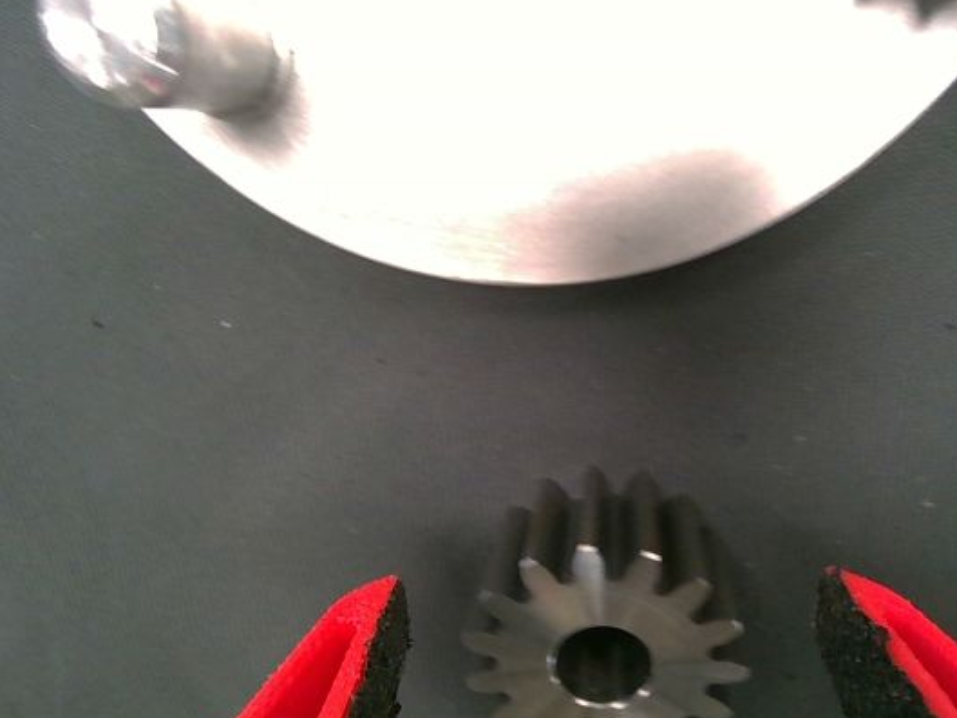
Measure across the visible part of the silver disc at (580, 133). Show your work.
Physical span ≈ 10.0 cm
Opposite edges: (165, 133), (900, 133)
Span in pixels = 900 − 165 = 735 px
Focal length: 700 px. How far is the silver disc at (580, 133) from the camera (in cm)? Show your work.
Depth = focal length × physical span ÷ span in pixels = 700 × 10.0 ÷ 735 = 9.5 cm
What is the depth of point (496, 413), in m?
0.115
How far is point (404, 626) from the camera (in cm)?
10.3
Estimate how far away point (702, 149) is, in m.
0.090
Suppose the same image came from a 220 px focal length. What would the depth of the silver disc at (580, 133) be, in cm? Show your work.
Depth = focal length × physical span ÷ span in pixels = 220 × 10.0 ÷ 735 = 3.0 cm
